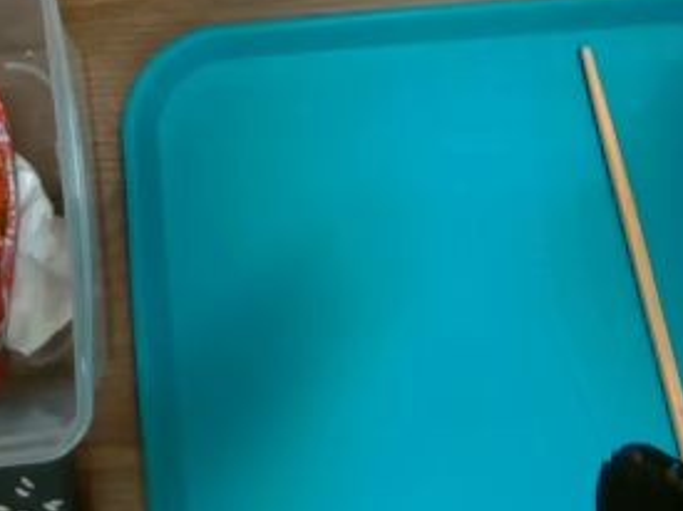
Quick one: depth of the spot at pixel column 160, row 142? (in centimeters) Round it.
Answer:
37cm.
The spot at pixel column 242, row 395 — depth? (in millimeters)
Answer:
385mm.
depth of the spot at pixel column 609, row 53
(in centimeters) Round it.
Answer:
39cm.
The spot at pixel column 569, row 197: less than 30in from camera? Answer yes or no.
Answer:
Yes.
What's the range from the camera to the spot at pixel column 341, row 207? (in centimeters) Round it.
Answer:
39cm.
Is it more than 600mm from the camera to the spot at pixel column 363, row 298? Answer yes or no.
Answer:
No.
